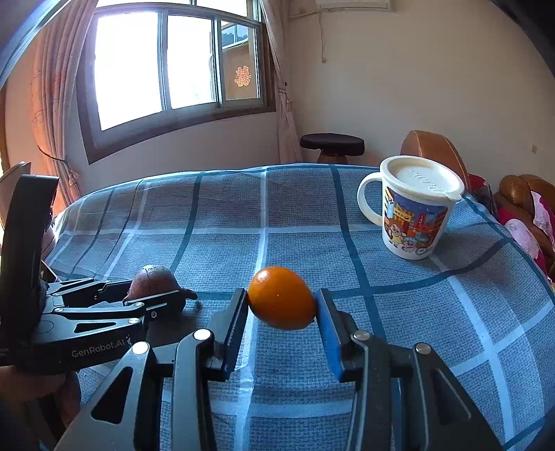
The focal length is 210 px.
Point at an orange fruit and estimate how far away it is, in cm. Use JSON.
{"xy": [282, 301], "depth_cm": 10.7}
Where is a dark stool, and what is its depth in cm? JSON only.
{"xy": [334, 146], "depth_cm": 169.8}
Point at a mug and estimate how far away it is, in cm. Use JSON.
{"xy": [420, 191], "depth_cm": 16.1}
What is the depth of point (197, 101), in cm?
134.6
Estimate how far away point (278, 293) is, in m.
0.108
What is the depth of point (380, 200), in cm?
25.9
